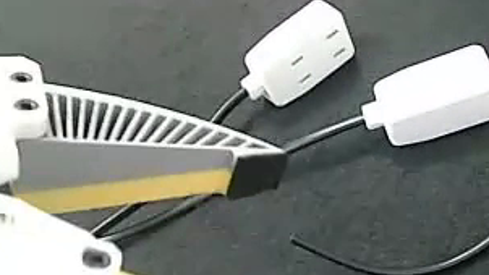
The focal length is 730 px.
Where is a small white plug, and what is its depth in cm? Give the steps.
Pixel: (436, 97)
Opposite edges: (419, 64), (443, 134)
Apparent size = √((443 − 419)² + (134 − 64)²) = 74 px
True size ≈ 3.5 cm
Depth = focal length × true size / apparent size = 730 × 3.5 / 74 = 34.5 cm
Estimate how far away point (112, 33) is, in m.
0.473
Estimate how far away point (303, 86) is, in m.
0.378
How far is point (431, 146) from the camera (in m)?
0.324
